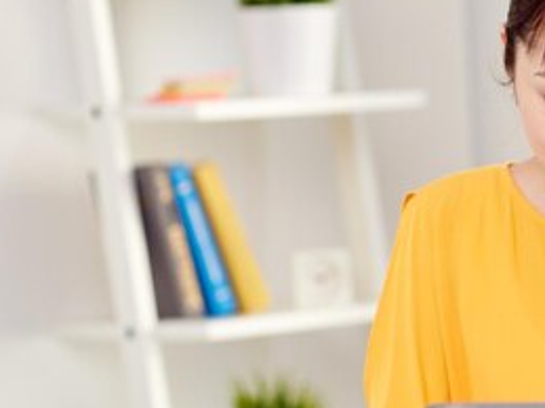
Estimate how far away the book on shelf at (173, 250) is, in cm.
338.1
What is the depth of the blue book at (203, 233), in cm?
340.6
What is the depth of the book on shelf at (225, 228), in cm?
344.7
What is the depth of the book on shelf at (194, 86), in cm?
341.6
